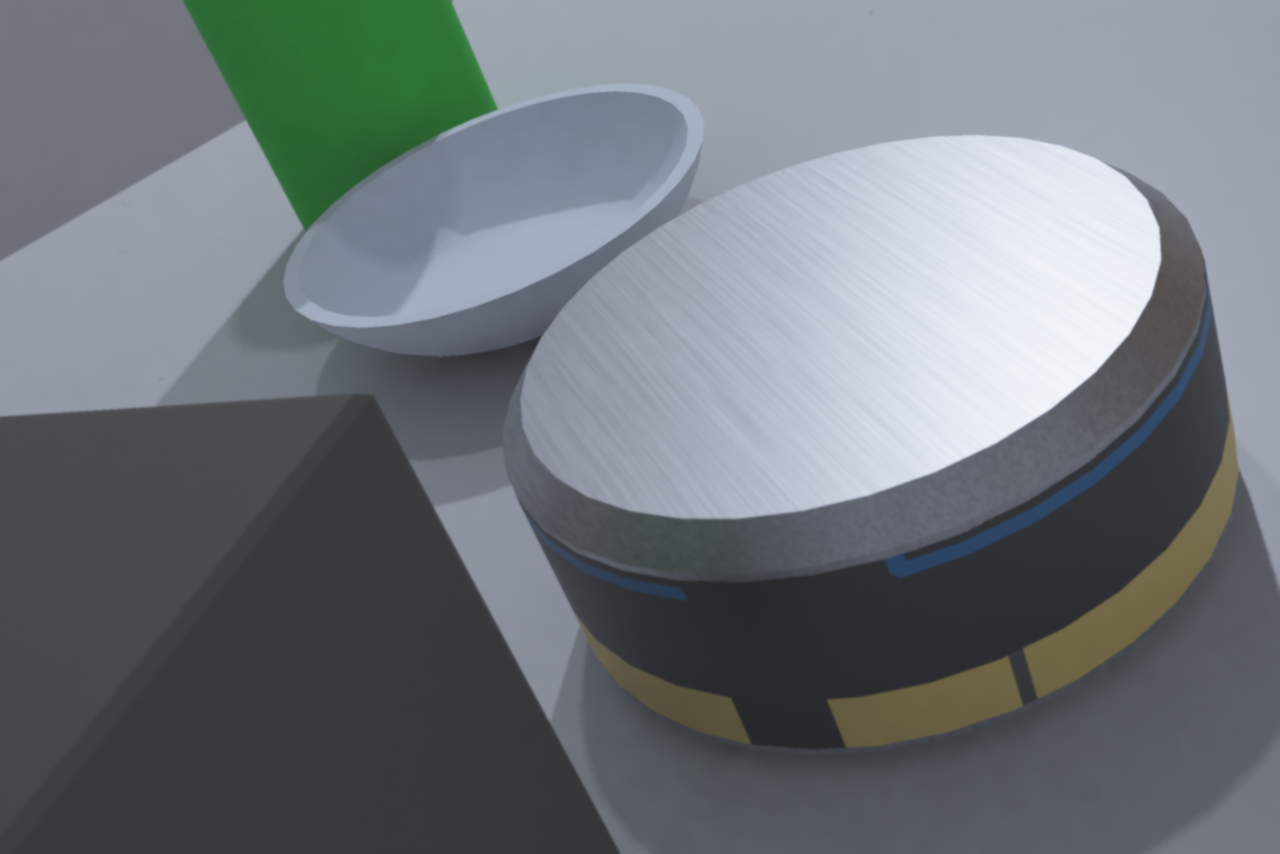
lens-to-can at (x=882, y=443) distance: 6.3in
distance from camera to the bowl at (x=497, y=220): 12.3in
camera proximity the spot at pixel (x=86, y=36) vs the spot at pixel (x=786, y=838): the spot at pixel (x=786, y=838)
